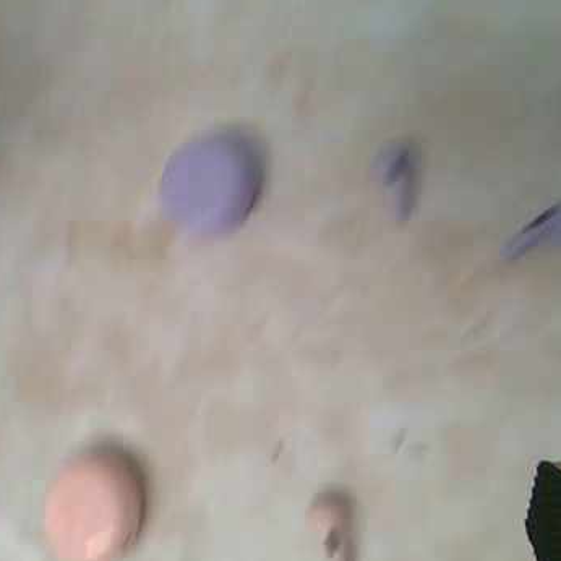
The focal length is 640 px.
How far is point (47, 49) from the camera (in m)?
0.41
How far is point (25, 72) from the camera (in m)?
0.41
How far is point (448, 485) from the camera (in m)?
0.24
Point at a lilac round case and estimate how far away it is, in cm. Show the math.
Location: (209, 180)
Endpoints: (209, 133), (209, 235)
Apparent span = 235 − 133 = 102 px
Physical span ≈ 4.9 cm
Depth = focal length × physical span ÷ apparent span = 640 × 4.9 ÷ 102 = 30.7 cm
